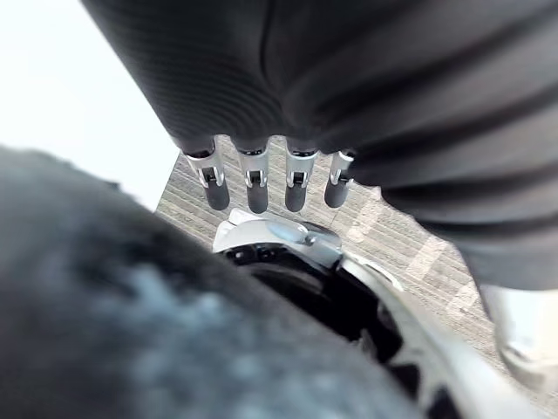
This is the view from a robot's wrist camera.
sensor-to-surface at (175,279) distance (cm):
6.3
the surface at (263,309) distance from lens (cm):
6.7
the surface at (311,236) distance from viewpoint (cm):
15.5
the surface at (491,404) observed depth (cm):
6.0
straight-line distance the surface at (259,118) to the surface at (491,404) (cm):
8.6
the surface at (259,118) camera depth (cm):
6.5
